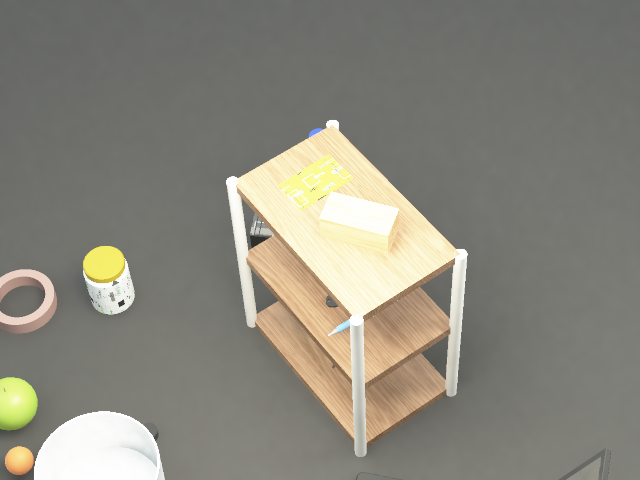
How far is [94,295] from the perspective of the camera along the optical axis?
6.917 ft

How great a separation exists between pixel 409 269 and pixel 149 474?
50.9 centimetres

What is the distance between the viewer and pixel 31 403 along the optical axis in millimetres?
2000

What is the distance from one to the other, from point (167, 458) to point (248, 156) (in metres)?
0.567

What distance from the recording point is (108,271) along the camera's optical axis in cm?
207.5

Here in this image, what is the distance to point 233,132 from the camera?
2358 mm

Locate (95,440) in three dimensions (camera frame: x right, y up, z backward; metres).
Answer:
(-0.319, -0.285, -1.986)

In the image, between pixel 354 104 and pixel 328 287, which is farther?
pixel 354 104

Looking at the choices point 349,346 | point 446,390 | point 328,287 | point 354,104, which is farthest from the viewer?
point 354,104

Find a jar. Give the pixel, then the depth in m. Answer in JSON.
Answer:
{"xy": [108, 280], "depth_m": 2.074}

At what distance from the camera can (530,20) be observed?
2.489m

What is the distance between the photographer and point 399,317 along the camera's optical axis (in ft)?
6.266

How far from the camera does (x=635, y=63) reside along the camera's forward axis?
2417 millimetres

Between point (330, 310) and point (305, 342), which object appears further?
point (305, 342)

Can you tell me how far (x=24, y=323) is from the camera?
2114 mm

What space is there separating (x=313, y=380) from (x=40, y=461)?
1.340 ft

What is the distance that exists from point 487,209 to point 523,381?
321mm

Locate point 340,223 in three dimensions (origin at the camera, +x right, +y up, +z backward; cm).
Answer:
(2.6, 2.1, -175.6)
